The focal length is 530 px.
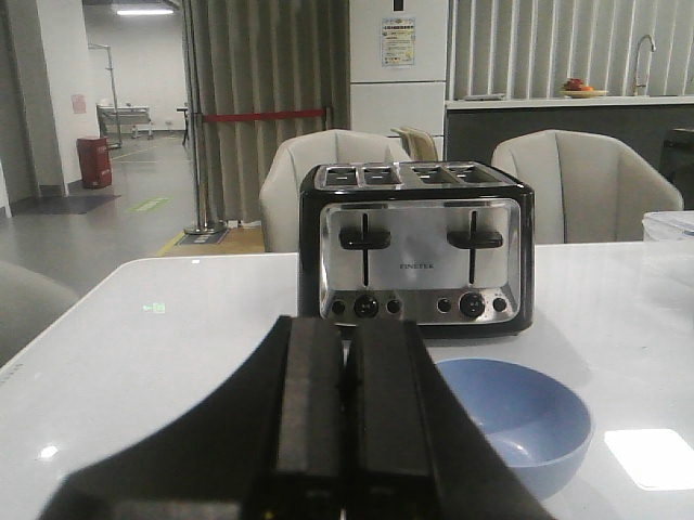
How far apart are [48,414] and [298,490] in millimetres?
498

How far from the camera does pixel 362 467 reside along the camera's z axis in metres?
0.073

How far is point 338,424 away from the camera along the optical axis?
0.276 feet

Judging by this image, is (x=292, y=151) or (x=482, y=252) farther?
(x=292, y=151)

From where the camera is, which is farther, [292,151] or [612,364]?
[292,151]

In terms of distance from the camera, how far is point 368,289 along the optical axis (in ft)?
1.915

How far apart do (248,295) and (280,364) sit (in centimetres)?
67.1

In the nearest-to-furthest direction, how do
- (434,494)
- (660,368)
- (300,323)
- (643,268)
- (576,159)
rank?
(434,494) → (300,323) → (660,368) → (643,268) → (576,159)

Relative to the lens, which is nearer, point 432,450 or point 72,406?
point 432,450

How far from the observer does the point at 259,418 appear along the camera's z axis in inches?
3.14

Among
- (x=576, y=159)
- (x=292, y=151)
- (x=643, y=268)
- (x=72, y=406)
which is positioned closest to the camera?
(x=72, y=406)

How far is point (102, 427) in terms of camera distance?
45.8 cm

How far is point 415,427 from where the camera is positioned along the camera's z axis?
8.1 cm

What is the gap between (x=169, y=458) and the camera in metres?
0.067

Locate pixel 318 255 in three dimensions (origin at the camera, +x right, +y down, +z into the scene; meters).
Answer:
(-0.032, 0.021, 0.573)

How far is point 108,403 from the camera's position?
1.619ft

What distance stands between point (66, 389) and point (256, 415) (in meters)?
0.524

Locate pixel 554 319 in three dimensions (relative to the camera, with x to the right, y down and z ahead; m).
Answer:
(0.256, 0.103, 0.663)

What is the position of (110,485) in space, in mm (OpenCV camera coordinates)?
(-27, 28, 60)

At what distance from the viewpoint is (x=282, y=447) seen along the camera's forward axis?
0.252ft

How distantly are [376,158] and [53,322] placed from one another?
1053 mm

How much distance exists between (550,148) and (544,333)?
96.6 centimetres

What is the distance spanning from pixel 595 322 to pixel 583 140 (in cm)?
94.4
